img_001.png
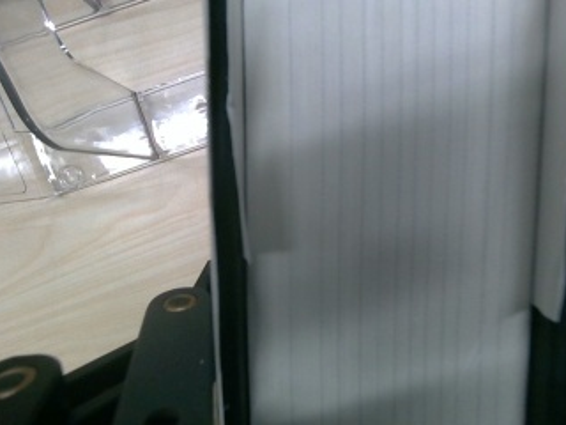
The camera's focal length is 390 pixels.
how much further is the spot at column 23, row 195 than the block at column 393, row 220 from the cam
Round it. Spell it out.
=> eight inches
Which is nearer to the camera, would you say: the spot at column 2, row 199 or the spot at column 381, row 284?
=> the spot at column 381, row 284
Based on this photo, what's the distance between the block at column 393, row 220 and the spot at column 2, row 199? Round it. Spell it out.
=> eleven inches
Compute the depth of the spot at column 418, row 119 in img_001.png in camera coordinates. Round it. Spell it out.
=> two inches
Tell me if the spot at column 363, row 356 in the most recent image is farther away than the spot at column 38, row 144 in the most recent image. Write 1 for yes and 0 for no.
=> 0
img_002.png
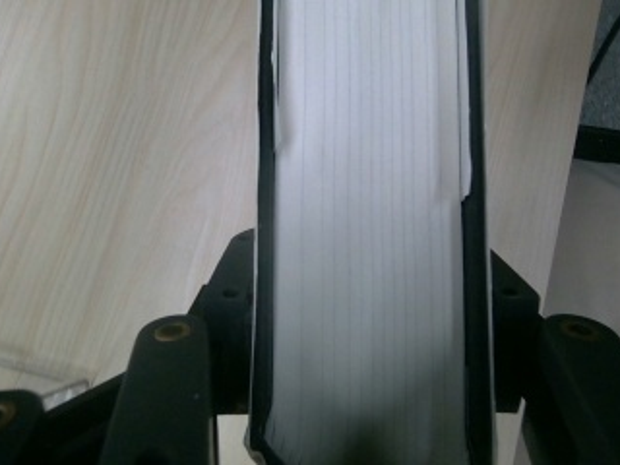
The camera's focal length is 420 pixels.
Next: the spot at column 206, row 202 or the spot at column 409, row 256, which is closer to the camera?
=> the spot at column 409, row 256
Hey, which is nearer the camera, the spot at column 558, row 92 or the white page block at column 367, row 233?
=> the white page block at column 367, row 233
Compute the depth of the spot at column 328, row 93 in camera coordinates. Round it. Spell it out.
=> three inches
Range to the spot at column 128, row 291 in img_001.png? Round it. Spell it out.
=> eleven inches
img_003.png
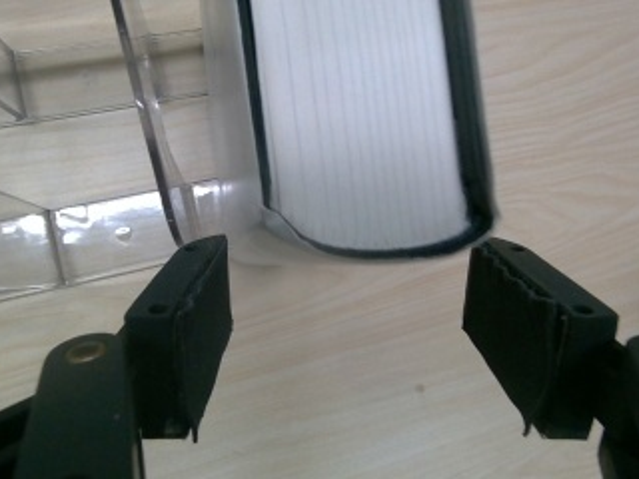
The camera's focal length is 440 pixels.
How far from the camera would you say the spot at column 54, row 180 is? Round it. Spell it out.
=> ten inches
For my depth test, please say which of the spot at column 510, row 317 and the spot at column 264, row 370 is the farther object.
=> the spot at column 264, row 370
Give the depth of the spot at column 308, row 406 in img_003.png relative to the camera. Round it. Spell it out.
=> eleven inches
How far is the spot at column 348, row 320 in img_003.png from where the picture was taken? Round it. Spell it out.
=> eleven inches
